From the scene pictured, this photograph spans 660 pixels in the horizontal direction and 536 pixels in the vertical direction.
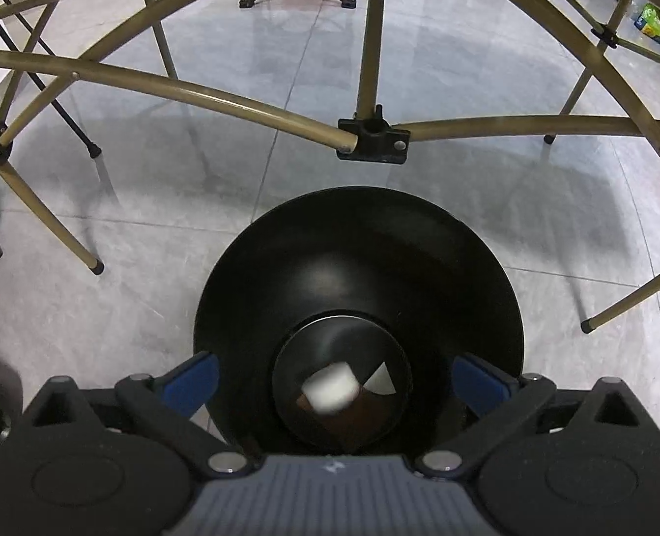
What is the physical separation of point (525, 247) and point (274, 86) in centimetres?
59.2

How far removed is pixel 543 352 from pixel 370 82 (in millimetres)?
471

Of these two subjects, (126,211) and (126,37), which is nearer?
(126,37)

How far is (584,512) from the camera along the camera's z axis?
0.122 feet

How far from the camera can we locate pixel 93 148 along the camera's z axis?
2.040 feet

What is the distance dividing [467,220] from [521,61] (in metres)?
0.640

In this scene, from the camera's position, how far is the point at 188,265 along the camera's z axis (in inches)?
21.18

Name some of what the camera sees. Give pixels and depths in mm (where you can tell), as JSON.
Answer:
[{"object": "white block", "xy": [330, 387]}, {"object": "black bin", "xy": [358, 231], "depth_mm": 294}]

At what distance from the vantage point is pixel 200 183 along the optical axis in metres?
0.602

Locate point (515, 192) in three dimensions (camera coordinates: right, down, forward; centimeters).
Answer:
(34.4, -14.0, 61.1)

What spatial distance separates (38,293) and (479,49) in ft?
3.880

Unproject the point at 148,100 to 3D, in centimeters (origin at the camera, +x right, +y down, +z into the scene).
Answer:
(-41.6, -38.1, 70.2)

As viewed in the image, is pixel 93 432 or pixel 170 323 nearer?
pixel 93 432

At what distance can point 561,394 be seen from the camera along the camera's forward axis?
8.2 centimetres

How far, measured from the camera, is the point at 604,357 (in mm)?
483

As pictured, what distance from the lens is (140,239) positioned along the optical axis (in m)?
0.555

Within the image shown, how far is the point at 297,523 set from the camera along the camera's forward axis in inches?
1.76

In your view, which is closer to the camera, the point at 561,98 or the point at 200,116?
the point at 200,116
